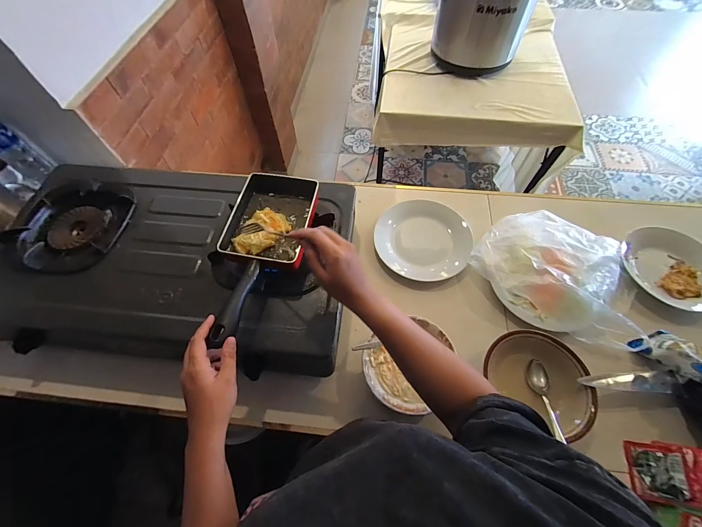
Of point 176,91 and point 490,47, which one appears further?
point 490,47

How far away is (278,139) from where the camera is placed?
5.819 feet

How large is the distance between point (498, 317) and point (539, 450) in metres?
0.373

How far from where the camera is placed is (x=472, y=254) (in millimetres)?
666

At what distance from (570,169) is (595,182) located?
6.67 inches

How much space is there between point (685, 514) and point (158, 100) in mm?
1502

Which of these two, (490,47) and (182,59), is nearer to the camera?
(182,59)

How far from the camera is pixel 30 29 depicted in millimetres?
666

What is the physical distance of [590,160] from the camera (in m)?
2.094

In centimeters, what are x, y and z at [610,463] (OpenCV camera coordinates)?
(43.9, 33.8, 51.3)

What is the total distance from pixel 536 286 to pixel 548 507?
44.4 cm

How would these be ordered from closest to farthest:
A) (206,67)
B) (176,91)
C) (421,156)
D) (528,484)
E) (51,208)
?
(528,484), (51,208), (176,91), (206,67), (421,156)

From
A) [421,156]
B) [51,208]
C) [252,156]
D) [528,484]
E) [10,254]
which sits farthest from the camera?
[421,156]

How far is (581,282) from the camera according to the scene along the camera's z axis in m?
0.587

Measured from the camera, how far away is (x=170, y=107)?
3.360ft

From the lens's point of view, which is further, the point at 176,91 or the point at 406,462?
the point at 176,91

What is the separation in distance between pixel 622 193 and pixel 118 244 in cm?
270.3

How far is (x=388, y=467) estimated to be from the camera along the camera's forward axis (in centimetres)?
26.5

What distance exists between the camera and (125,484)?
1.232 meters

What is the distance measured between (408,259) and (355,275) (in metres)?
0.370

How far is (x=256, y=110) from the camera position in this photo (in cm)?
160.5

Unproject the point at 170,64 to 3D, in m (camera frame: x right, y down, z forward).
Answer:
(-0.599, -0.658, 1.003)

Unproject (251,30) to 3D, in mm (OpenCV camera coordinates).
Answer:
(-433, -1007, 1313)
